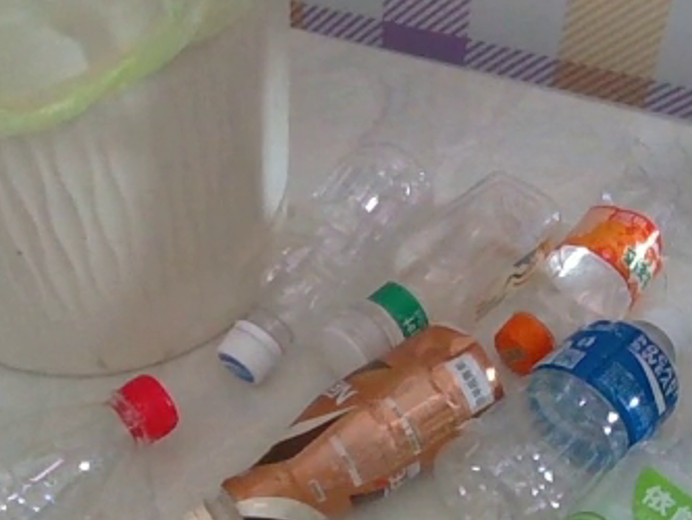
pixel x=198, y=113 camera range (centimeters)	36.1
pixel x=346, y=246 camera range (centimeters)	50.9
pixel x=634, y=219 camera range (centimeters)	46.8
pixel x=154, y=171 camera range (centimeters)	36.8
